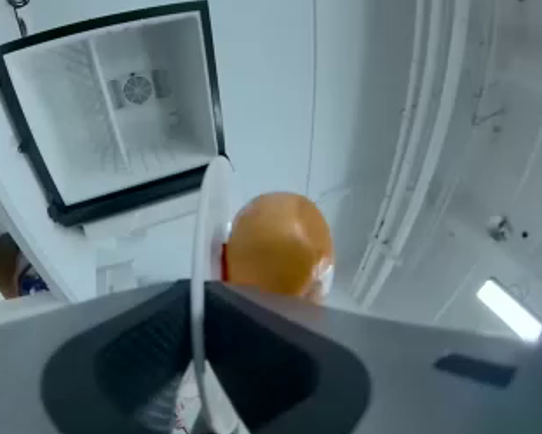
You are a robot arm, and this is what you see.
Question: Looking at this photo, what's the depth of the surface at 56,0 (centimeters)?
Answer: about 47.4 cm

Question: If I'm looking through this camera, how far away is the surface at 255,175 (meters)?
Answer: about 1.746 m

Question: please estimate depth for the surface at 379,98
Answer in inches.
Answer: about 75.3 in

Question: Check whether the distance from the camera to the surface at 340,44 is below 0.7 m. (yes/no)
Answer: no

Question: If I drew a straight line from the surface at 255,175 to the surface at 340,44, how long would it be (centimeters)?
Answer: about 101.4 cm

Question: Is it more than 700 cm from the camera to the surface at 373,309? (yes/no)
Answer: no

